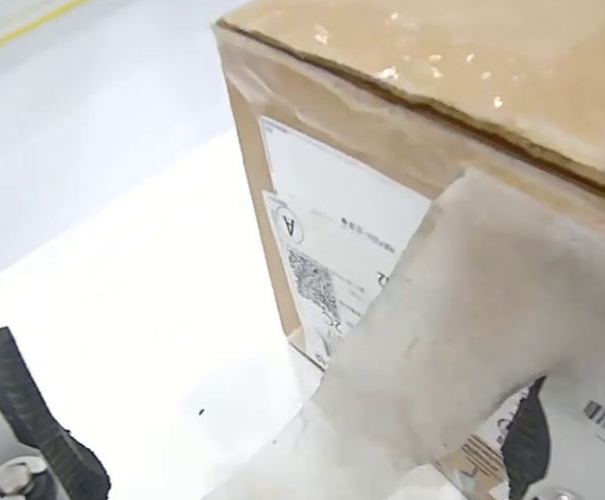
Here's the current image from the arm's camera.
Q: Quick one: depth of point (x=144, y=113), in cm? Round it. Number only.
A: 177
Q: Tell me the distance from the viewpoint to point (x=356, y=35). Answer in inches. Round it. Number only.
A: 6
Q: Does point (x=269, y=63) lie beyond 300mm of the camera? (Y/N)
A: N.
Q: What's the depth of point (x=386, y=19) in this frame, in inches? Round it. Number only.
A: 6
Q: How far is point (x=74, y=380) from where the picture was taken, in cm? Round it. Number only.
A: 26
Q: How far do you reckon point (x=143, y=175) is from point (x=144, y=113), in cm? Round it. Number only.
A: 34
